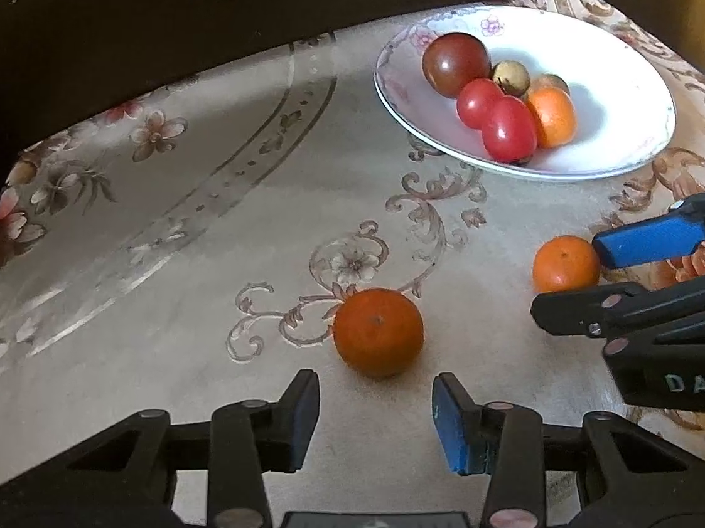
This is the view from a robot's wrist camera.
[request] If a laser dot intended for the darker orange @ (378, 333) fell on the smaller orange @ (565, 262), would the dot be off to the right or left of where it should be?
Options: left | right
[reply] right
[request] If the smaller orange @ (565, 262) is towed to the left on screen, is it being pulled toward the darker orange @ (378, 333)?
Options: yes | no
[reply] yes
